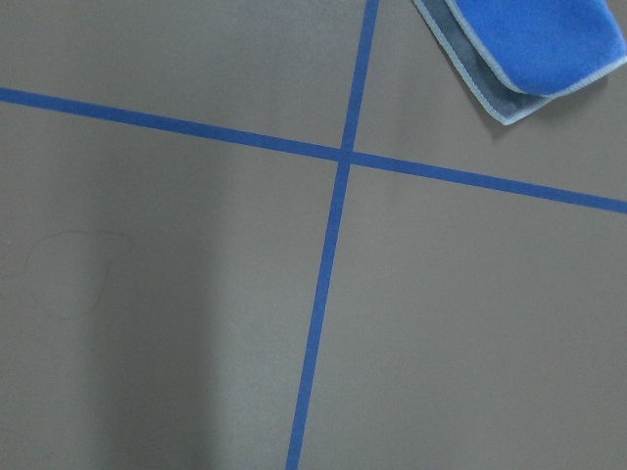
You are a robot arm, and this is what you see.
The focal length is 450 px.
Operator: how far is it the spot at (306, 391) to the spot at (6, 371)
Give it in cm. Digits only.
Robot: 23.4
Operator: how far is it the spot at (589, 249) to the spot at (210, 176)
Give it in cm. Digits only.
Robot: 32.0
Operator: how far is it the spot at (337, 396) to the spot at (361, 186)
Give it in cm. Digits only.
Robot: 17.3
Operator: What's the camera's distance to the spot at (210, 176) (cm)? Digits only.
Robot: 35.4
